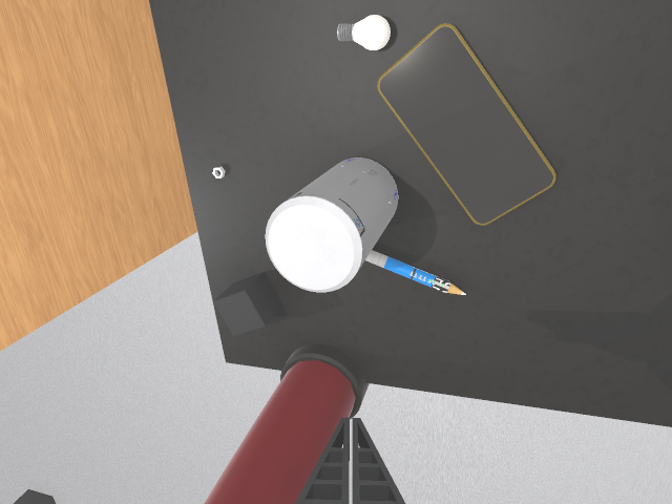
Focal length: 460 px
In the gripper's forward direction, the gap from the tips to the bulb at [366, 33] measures 17 cm.
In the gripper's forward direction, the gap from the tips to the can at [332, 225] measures 11 cm.
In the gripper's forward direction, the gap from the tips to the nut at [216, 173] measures 26 cm.
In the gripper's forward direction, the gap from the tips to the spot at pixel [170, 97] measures 26 cm.
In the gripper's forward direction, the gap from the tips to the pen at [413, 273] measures 22 cm.
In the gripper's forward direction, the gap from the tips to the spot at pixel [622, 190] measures 17 cm.
